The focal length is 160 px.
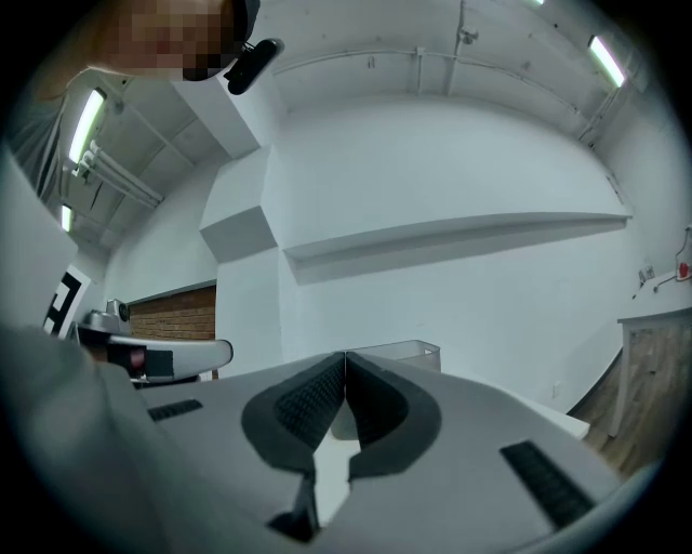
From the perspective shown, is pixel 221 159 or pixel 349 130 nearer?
pixel 349 130

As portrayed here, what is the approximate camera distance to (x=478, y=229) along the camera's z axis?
77.1cm

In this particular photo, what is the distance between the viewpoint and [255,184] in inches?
26.21

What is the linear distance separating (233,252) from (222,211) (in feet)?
0.699

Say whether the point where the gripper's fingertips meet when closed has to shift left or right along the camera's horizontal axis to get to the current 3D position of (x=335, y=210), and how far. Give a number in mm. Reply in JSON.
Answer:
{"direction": "left", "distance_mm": 47}

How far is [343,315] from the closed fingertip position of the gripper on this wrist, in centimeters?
68.8

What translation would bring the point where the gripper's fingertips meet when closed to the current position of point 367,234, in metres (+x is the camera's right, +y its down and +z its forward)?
(0.098, -0.241, 0.615)

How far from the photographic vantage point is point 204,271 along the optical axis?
85.3 centimetres

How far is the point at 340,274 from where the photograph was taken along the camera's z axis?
83.5cm

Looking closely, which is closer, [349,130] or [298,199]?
[298,199]

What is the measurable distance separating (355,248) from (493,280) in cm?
76.4

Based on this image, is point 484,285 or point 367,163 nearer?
point 484,285

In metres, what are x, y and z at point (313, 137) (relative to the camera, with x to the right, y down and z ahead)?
(-0.246, -1.003, 0.969)

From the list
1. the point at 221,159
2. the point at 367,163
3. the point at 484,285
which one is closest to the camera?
the point at 484,285

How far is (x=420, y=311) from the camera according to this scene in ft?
2.382

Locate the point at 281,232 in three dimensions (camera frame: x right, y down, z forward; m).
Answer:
(-0.325, -0.219, 0.768)

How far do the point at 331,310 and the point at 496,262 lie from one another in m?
0.934

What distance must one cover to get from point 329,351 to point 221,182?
1.125m

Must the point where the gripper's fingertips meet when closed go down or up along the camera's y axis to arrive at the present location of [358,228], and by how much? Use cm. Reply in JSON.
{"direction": "up", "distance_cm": 26.2}

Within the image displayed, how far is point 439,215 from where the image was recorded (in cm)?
66.6

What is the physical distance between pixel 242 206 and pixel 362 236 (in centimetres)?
57.3

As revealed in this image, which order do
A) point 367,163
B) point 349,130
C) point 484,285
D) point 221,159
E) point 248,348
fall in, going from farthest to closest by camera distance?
point 221,159
point 349,130
point 367,163
point 484,285
point 248,348

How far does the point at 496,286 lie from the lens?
2.236 feet

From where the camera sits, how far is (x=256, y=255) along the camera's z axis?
0.732m

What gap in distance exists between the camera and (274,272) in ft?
2.267

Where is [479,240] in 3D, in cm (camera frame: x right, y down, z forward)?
(73.9, -19.7, 75.6)

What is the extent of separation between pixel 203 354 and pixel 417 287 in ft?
2.628
